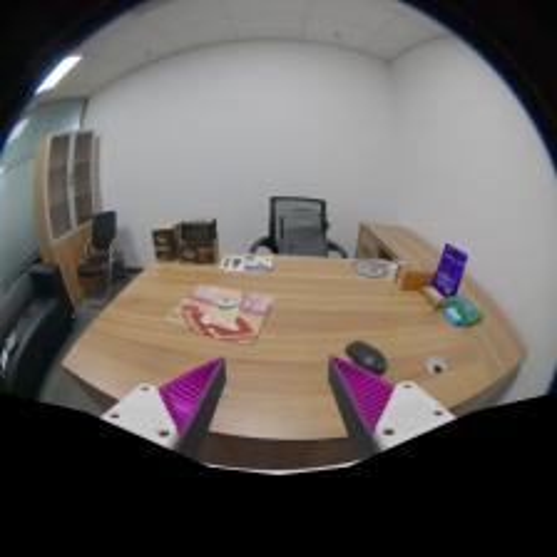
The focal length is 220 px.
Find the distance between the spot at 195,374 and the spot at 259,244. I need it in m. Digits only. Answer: 1.37
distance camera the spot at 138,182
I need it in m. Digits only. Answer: 1.75
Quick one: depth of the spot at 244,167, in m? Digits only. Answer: 1.74
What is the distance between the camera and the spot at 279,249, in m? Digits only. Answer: 1.49
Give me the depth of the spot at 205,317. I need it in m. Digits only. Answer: 0.55
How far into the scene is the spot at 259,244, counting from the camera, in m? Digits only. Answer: 1.46
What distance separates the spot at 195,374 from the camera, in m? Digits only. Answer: 0.13
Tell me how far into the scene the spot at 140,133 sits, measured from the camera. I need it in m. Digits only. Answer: 1.48
